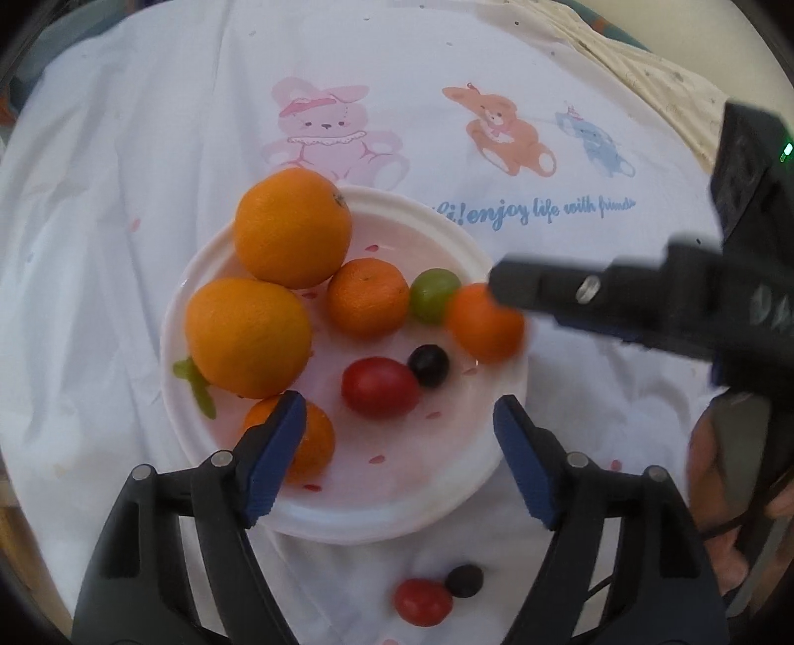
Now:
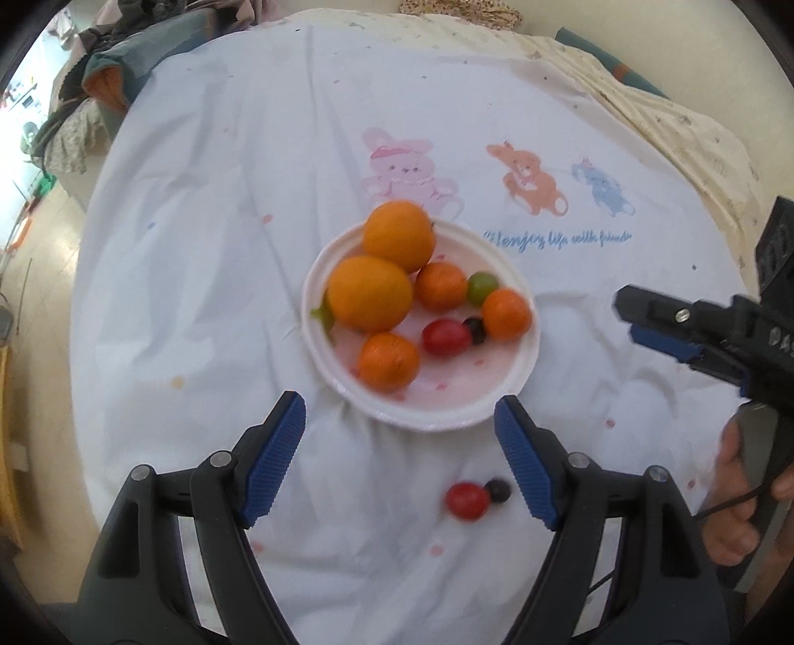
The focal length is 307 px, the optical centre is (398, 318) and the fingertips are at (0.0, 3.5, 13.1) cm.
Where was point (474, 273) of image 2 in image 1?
[422, 272]
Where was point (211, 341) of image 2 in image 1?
[78, 415]
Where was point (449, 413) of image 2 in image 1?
[391, 507]
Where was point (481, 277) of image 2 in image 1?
[432, 278]
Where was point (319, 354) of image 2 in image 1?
[186, 436]
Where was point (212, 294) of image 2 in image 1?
[75, 347]
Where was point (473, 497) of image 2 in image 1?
[430, 599]
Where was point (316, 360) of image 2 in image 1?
[182, 447]
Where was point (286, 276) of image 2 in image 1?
[150, 308]
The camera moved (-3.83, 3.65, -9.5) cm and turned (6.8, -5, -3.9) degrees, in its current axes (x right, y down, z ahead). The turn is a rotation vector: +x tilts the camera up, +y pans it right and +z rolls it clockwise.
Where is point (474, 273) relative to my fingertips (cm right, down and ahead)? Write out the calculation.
In image 1: (422, 272)
Lens distortion: small
Corrected for the turn = (422, 272) rotated by (-6.8, 5, 3.9) degrees = (451, 311)
Parallax in y = 311 - 273 = 38 px
Pixels from centre = 311 - 318 = -7 px
Depth = (focal length × move down - pixels from centre × move ahead) / parallax = (307 × 3.65 - (-7) × (-9.5)) / 38 = (1120.55 - 66.5) / 38 = 1054.05 / 38 = 27.7 cm
Right of the camera ≈ 7.0 cm
Down from the camera ≈ -4.2 cm
Offset = (right, down, depth) - fingertips = (7.0, -4.2, 27.7) - (0.0, 3.5, 13.1) = (7.0, -7.7, 14.6) cm
Would closing now pinch that exact spot? no
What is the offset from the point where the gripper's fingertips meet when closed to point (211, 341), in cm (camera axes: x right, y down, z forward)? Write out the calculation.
In image 1: (78, 415)
Lens distortion: too large to triangulate
Estimated depth ≈ 19.6 cm
Right of the camera ≈ -13.9 cm
Down from the camera ≈ 1.7 cm
Offset = (right, down, depth) - fingertips = (-13.9, 1.7, 19.6) - (0.0, 3.5, 13.1) = (-13.9, -1.8, 6.5) cm
Would closing now pinch that exact spot? no
